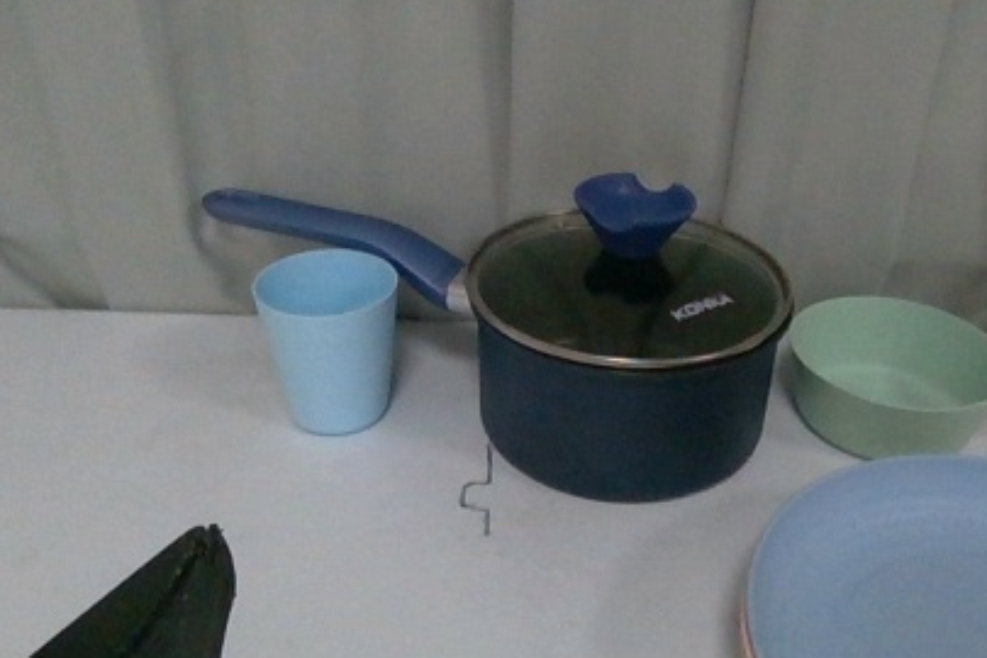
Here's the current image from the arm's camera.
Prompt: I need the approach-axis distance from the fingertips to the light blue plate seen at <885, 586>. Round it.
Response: 0.24 m forward.

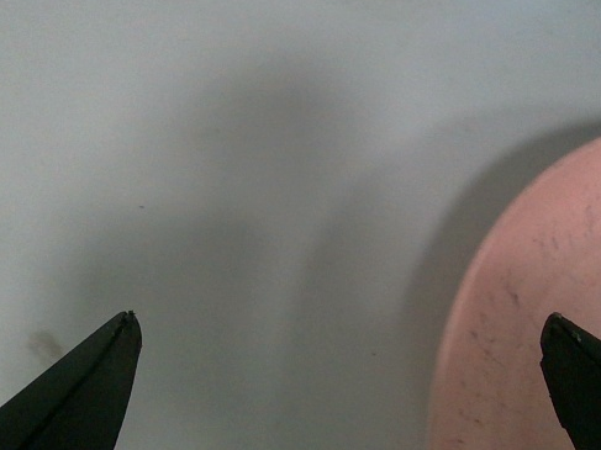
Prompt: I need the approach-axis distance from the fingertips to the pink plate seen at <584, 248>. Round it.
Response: 0.07 m forward.

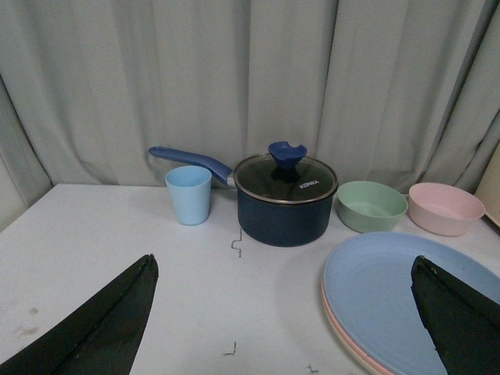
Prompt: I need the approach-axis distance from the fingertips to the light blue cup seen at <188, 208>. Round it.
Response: 0.36 m forward.

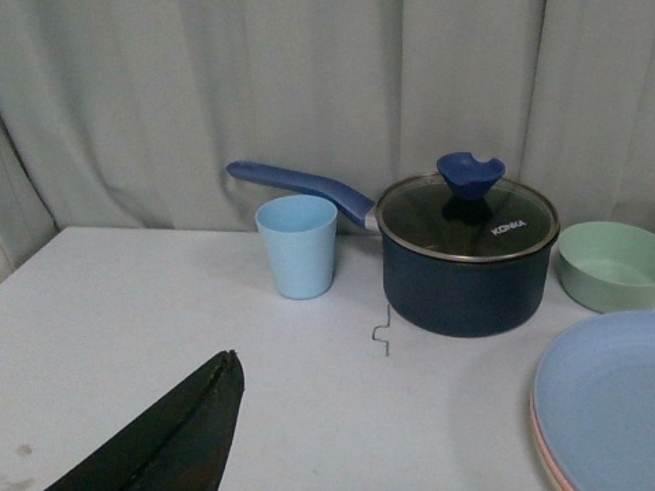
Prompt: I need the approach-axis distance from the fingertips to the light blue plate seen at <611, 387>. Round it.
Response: 0.24 m forward.

